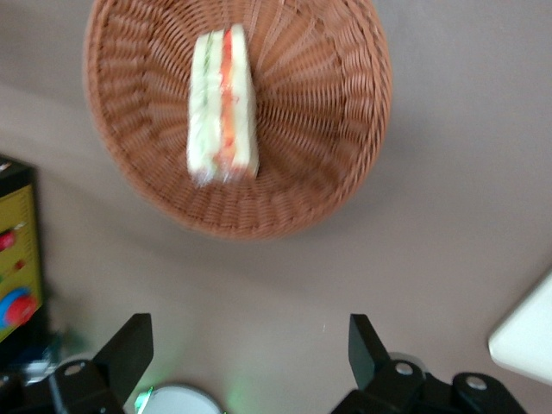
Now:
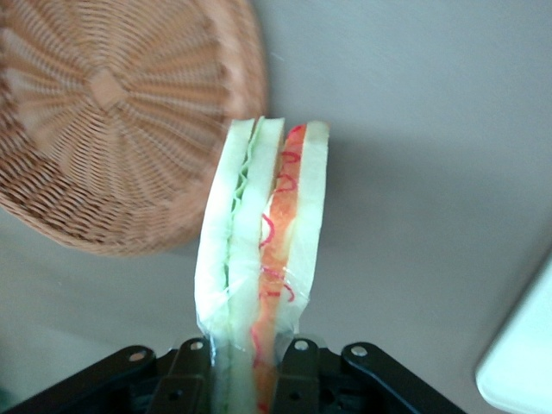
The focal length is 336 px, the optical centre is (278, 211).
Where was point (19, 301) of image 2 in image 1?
[109, 264]
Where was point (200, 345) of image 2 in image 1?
on the gripper
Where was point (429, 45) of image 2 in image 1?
[509, 100]
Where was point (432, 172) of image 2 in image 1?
[489, 192]
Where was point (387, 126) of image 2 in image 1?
[462, 155]
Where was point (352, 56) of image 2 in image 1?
[447, 100]
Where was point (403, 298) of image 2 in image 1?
[445, 282]
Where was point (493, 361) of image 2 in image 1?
[504, 331]
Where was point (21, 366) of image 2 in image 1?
[100, 317]
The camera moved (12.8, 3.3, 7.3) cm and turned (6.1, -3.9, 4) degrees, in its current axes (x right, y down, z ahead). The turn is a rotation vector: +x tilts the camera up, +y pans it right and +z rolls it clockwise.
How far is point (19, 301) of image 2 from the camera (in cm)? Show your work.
Match in image 1: (109, 264)
Lens distortion: small
Without the rotation = (109, 264) rotated by (-6.1, 3.9, -4) degrees = (138, 310)
Parallax in x = 138 - 19 = 119 px
Pixels from centre = 138 - 278 = -140 px
Depth = (focal length * move right - pixels from centre * move ahead) / parallax = (336 * 12.8 - (-140) * 7.3) / 119 = (4300.8 - (-1022)) / 119 = 5322.8 / 119 = 44.7 cm
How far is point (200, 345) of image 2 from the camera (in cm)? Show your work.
Match in image 1: it moves with the camera, so can't triangulate
Estimated depth ~ 11.9 cm
